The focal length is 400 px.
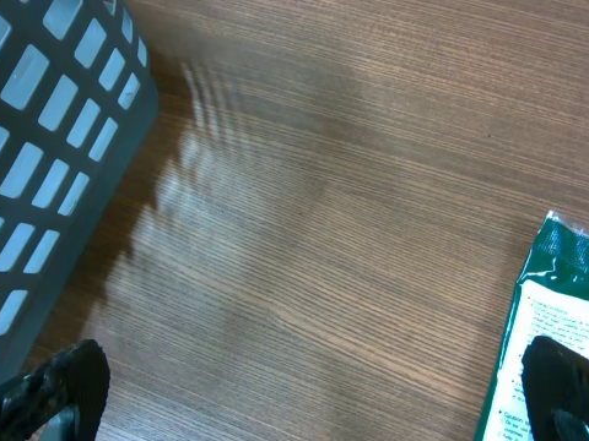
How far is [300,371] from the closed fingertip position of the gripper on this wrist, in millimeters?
166

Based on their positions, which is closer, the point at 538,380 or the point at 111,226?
the point at 538,380

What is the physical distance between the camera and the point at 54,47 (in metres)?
0.19

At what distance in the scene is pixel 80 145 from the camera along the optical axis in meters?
0.23

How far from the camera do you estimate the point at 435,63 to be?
0.944 ft

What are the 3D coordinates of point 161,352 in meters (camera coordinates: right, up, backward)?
(-0.086, -0.086, -0.264)

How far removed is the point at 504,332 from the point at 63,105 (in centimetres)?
27.3

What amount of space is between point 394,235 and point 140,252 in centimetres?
17.5

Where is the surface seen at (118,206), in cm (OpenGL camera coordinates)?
(-12.6, 1.0, -29.3)

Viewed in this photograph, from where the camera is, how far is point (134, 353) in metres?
0.27

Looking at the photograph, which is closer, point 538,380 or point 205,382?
point 538,380

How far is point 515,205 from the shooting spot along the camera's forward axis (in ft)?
0.84

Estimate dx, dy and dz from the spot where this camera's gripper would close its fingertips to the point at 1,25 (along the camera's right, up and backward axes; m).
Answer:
(-0.118, 0.110, -0.066)

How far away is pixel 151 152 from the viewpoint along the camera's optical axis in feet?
0.98

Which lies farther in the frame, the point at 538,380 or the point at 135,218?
the point at 135,218

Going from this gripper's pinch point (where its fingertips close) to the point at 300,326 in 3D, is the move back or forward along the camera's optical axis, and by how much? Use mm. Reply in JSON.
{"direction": "forward", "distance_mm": 161}

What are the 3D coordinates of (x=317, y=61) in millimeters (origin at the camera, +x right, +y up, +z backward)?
(17, 120, -301)

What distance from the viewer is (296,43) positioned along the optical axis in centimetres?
30.7

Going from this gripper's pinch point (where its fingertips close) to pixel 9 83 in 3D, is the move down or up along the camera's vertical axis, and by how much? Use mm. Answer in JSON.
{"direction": "up", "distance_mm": 91}

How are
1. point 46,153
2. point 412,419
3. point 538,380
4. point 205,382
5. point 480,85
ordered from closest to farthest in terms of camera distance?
point 538,380 < point 46,153 < point 412,419 < point 205,382 < point 480,85

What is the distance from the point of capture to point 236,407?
9.81 inches

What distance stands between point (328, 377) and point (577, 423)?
18.5cm

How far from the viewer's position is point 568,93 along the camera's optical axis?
0.27 meters

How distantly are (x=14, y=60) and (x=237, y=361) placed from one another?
195mm

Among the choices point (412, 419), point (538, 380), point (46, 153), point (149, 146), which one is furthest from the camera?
point (149, 146)

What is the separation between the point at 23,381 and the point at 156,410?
20.4 cm

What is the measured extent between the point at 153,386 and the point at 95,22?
0.21 meters
